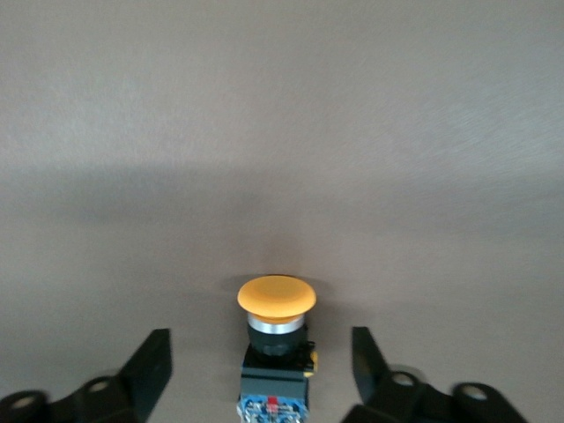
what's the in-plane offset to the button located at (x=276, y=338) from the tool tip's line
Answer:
0.7 cm to the right, 0.2 cm down.
